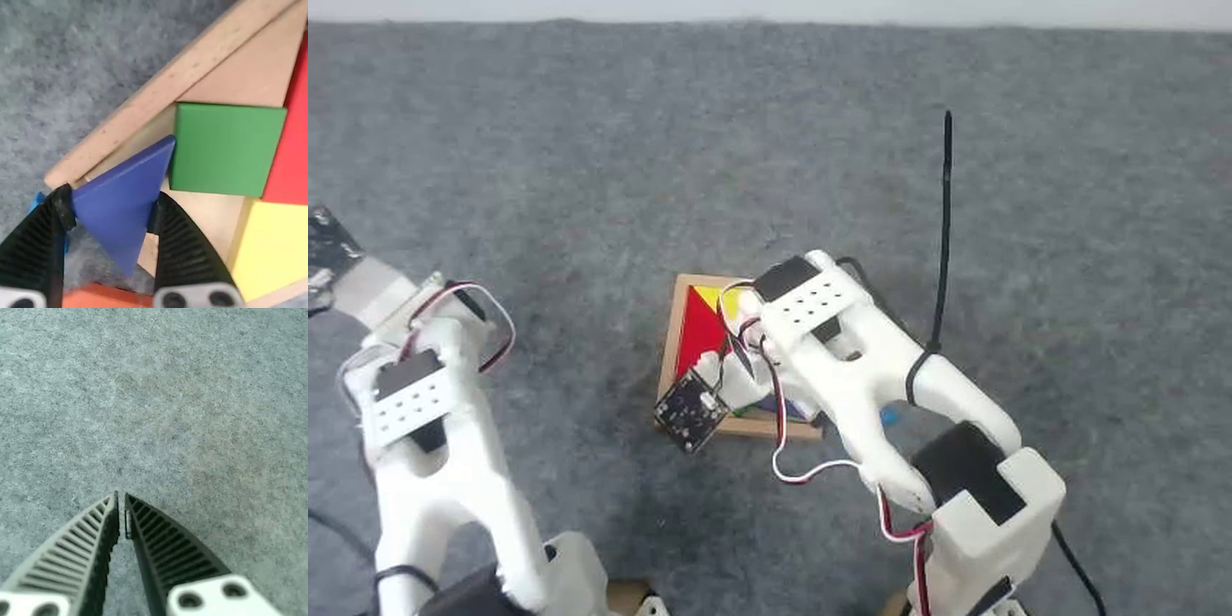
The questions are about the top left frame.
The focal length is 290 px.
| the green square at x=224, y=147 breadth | 1.4 inches |
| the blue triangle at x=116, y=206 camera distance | 4.5 inches |
